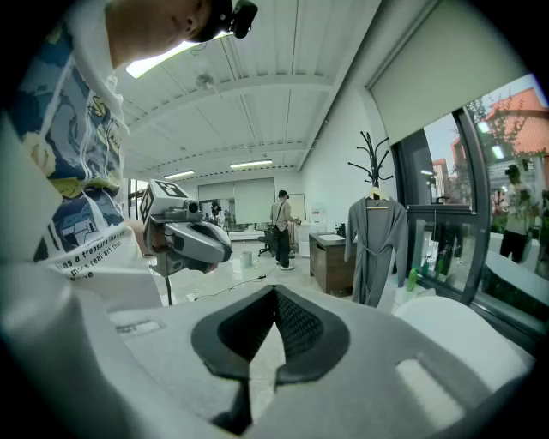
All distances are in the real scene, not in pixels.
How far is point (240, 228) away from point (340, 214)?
10.781 feet

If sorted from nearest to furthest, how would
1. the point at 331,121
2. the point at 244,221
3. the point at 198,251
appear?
the point at 198,251 → the point at 331,121 → the point at 244,221

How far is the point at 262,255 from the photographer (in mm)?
3426

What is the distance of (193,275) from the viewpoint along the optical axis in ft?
7.289

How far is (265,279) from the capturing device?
218.8 cm

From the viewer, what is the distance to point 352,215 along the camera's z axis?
981mm

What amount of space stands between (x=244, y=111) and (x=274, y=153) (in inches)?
76.64

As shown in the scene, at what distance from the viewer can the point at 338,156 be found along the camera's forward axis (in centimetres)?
185.1

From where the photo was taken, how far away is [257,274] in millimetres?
2352

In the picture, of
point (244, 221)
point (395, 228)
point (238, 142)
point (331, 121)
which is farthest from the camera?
point (244, 221)

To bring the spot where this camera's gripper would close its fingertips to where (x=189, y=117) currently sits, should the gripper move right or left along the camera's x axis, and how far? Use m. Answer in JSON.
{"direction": "left", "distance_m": 1.527}

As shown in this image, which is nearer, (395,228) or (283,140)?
(395,228)

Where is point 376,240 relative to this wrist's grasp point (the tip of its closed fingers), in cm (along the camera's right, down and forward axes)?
(73.4, 9.5, 69.6)

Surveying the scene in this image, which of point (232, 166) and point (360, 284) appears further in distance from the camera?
point (232, 166)

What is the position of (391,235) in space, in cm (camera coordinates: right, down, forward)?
(74.6, 9.8, 67.3)

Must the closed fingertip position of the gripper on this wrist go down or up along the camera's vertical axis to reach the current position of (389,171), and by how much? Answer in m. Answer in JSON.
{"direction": "up", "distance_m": 0.509}

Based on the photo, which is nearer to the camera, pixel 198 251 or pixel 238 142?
pixel 198 251

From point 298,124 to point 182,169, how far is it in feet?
12.624

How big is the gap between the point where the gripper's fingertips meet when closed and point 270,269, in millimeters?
2640

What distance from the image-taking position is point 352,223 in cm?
99.2

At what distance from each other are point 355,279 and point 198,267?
1183 millimetres

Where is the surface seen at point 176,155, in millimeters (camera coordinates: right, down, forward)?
(-2831, -1833, 2909)

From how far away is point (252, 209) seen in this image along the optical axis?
14.038 feet

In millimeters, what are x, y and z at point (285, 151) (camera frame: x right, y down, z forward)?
(244, -1884, 3289)

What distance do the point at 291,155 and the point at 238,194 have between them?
7.096 feet

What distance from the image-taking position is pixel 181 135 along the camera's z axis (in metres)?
2.111

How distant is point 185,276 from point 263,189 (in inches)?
130.02
